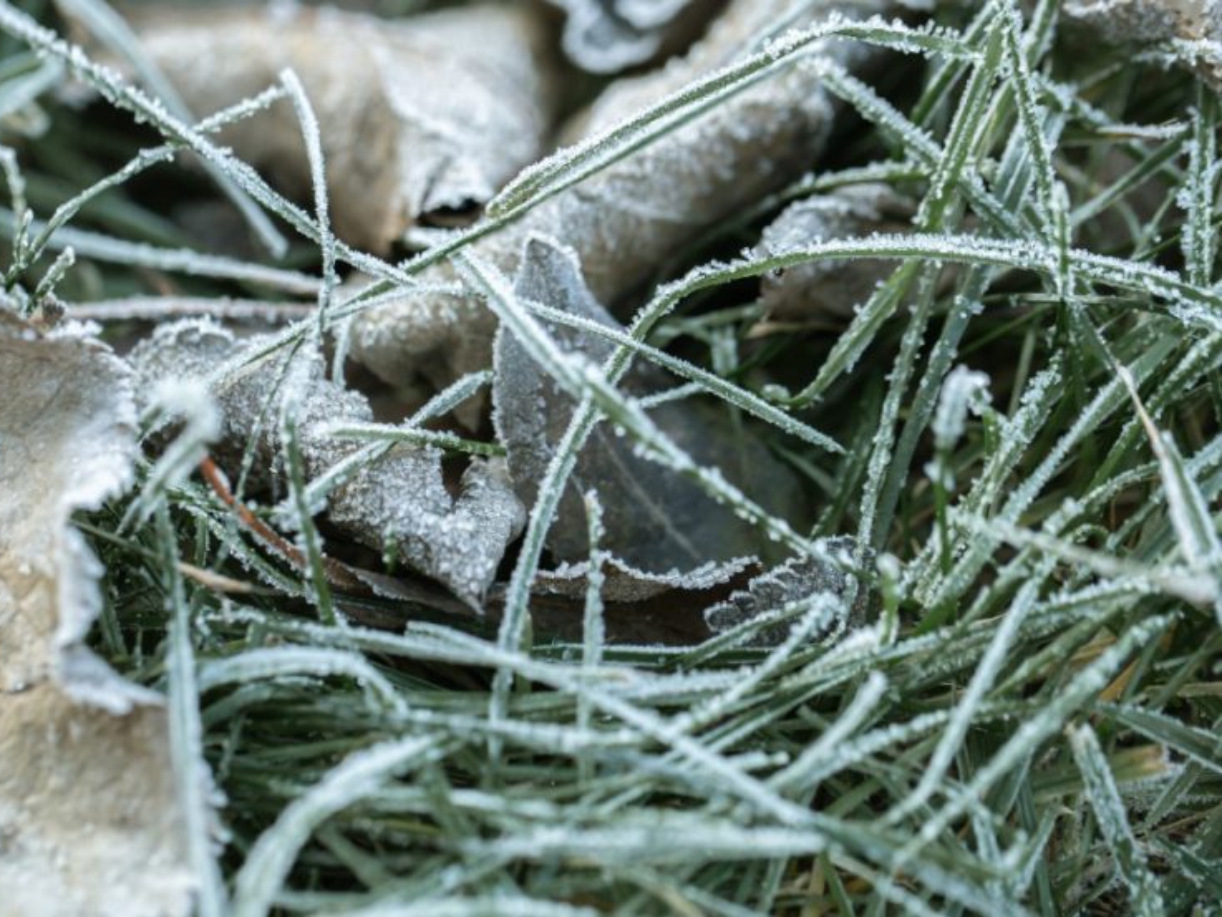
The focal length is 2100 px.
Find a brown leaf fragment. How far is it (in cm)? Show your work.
Position in the image: (365, 493)
Endpoints: (155, 334), (501, 557)
Span in pixels = sqrt((501 - 155)^2 + (557 - 334)^2) = 412 px
Real span ≈ 5.0 cm
Distance = focal length * real span / span in pixels = 2100 * 5.0 / 412 = 25.5 cm
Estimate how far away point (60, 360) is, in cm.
24.0
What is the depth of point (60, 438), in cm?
23.8
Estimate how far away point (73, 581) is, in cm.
22.1
